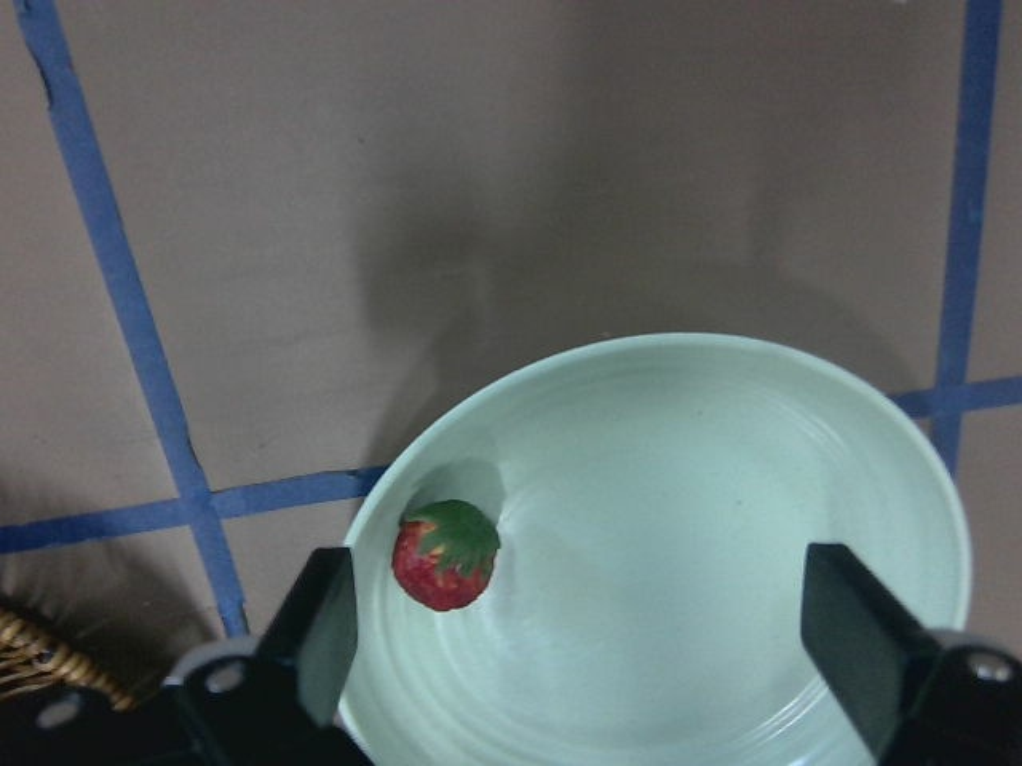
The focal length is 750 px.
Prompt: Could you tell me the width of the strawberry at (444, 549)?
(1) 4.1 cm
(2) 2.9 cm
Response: (2)

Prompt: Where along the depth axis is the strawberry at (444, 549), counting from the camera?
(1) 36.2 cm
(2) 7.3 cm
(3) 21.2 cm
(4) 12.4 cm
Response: (3)

